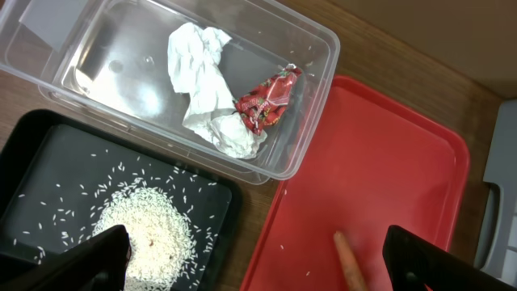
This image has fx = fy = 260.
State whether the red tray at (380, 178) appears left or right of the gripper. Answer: right
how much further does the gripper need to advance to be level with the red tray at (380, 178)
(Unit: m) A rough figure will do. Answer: 0.28
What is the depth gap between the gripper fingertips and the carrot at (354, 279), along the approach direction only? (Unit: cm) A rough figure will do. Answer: 18
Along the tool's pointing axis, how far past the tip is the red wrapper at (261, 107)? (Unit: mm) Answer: 270
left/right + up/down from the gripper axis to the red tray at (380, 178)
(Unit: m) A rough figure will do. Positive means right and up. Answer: [0.19, -0.16]
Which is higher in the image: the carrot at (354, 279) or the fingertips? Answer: The fingertips.
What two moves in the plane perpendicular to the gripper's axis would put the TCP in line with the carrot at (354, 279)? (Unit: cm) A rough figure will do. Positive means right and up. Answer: [13, -26]
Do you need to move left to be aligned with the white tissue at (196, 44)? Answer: Yep.
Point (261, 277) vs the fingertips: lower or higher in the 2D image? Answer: Lower.
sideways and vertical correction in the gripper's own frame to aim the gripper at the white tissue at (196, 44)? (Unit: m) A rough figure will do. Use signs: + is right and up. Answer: [-0.08, 0.04]
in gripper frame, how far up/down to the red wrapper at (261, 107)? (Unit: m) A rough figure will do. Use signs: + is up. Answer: -0.04
